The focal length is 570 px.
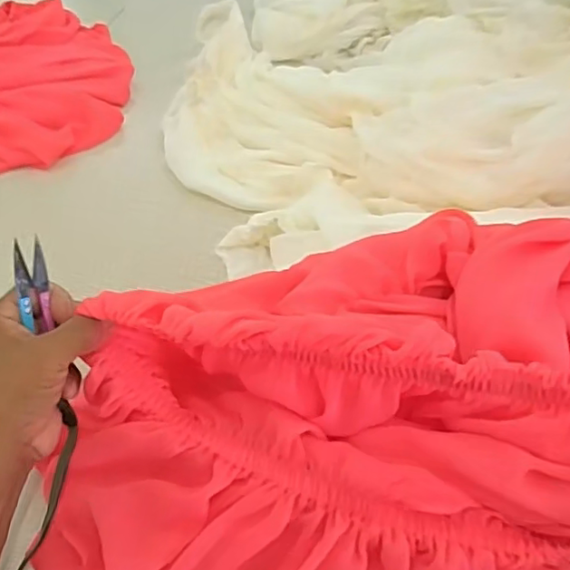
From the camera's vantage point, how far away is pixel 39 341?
317mm

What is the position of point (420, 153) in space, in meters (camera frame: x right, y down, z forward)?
(0.121, -0.123, 0.634)

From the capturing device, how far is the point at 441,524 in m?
0.33

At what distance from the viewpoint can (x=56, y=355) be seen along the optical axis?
1.030ft

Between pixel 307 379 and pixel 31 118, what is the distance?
49.6 cm

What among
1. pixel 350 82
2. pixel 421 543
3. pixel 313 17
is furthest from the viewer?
pixel 313 17

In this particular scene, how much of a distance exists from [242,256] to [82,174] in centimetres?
22.0

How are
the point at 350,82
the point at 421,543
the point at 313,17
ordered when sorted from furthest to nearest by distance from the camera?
the point at 313,17, the point at 350,82, the point at 421,543

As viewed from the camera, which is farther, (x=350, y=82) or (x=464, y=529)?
(x=350, y=82)

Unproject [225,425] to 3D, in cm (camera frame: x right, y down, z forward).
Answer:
(-3.9, 9.0, 35.5)

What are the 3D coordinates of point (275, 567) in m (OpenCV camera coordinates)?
(-0.006, 0.169, 0.328)

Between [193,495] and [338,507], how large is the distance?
0.09 metres

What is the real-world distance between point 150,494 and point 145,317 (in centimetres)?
11.0

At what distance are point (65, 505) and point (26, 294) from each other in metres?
0.14

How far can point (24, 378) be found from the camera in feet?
0.98

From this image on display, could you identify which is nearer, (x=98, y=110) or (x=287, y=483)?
(x=287, y=483)

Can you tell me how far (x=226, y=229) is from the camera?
608 millimetres

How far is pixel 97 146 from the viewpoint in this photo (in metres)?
0.68

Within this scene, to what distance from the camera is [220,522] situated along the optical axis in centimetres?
33.1

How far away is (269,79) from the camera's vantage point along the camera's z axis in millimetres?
717

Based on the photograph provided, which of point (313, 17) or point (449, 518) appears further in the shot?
point (313, 17)

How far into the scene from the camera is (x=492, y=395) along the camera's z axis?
33.5 cm

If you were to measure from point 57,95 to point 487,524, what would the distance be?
62.4cm
